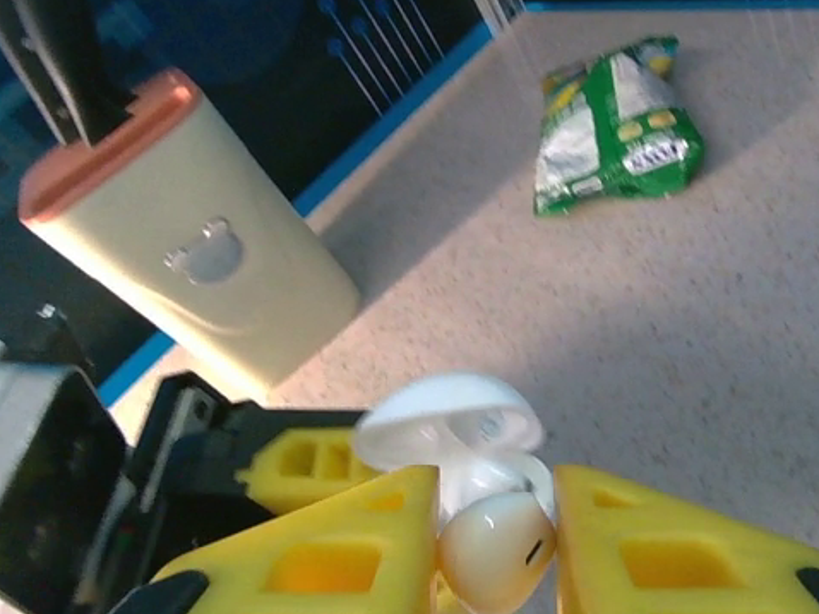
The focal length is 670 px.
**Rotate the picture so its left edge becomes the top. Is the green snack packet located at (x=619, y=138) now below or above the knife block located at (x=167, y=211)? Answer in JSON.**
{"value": "below"}

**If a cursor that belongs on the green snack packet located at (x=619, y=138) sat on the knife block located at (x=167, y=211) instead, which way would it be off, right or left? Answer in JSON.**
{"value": "left"}

